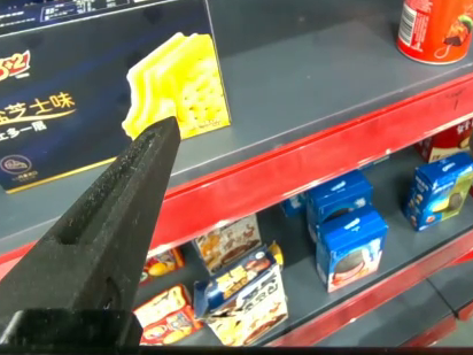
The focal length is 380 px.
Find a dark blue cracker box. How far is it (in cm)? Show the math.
Location: (353, 233)
Endpoints: (317, 262), (387, 230)
Apparent size = √((387 − 317)² + (262 − 230)²) = 77 px
Physical size ≈ 11.5 cm
Depth = focal length × physical size / apparent size = 380 × 11.5 / 77 = 56.8 cm
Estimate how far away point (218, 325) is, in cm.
45.8
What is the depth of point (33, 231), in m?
0.230
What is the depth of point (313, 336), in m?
0.576
